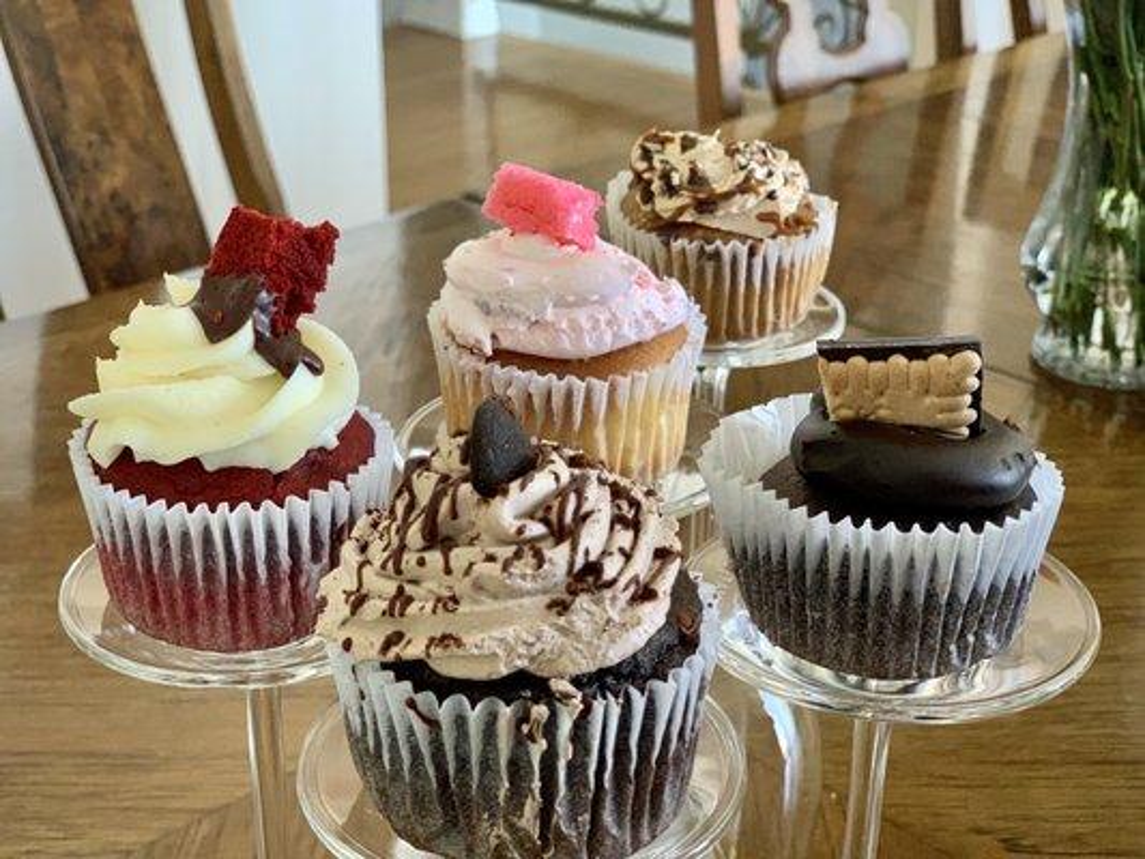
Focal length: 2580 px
The caramel frappuccino cupcake at pixel (725, 228) has a width of 2.8 inches.
Edge to edge, the pink frosted cupcake at pixel (566, 329) spans 2.7 inches.
From the camera's viewpoint, the closer of the glass cake stand at pixel (669, 484) and the fluted cupcake wrapper at pixel (868, 563) is the fluted cupcake wrapper.
Measured end to end, the frosting swirl at pixel (503, 570) is approximately 2.9 inches.
Side to side, the width of the chocolate fudge cupcake at pixel (228, 445) is about 2.9 inches.
